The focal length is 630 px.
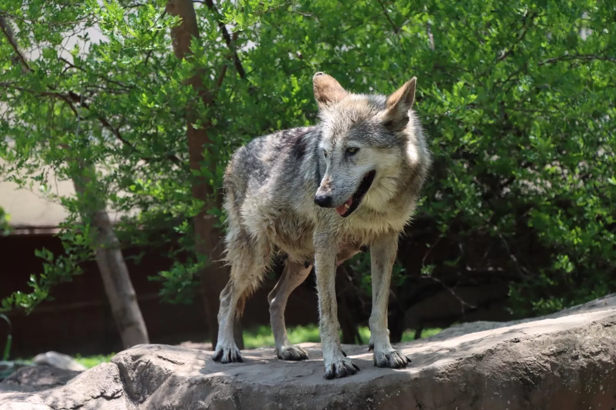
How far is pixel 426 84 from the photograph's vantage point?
19.8 feet

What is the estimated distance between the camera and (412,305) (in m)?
9.02

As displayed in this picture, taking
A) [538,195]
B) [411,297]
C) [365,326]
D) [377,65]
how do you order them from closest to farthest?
[377,65], [538,195], [411,297], [365,326]

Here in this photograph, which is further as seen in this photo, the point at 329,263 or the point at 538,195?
the point at 538,195

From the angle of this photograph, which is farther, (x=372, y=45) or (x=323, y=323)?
(x=372, y=45)

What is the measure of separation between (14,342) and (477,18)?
842 cm

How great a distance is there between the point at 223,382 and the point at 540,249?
5.69 metres

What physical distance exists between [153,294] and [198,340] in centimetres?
114

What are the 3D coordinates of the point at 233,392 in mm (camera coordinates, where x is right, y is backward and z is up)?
(-484, -4078, -1213)

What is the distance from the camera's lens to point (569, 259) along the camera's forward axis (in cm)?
728

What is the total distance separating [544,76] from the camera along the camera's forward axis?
18.6 ft

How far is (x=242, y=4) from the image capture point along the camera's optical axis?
539cm

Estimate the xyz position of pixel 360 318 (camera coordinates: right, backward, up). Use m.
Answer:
(0.75, -8.93, -1.61)

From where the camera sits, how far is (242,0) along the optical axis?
5391mm

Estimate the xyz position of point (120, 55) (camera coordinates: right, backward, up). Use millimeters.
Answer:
(-1660, -5578, 1323)

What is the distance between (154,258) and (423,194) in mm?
5667

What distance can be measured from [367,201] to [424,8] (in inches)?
109

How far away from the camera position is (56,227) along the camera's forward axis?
9375 millimetres

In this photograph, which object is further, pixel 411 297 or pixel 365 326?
pixel 365 326

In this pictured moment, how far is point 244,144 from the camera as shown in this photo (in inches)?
230

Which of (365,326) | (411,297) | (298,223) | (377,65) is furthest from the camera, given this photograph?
(365,326)

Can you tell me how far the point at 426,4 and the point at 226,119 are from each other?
2233 millimetres

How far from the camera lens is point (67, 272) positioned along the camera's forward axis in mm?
6824
